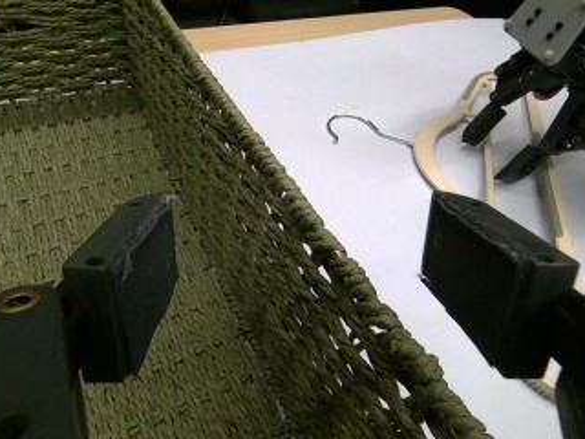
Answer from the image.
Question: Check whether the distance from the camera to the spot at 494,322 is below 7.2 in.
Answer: yes

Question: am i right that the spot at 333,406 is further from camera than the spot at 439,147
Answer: no

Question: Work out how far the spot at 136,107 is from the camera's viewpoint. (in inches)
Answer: 13.5 in

